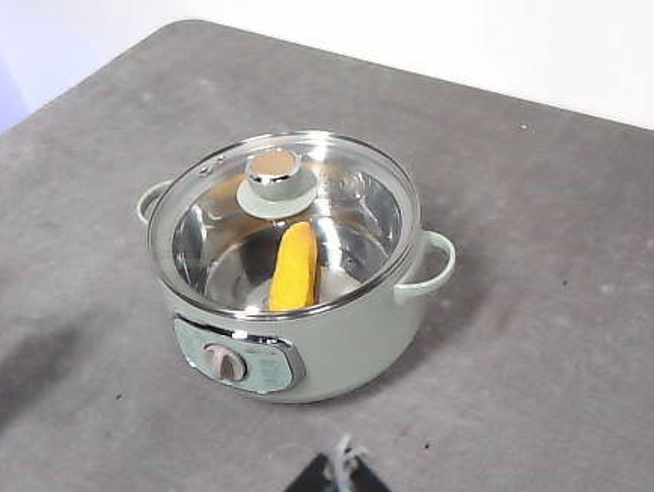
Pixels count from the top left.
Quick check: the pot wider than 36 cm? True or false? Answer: false
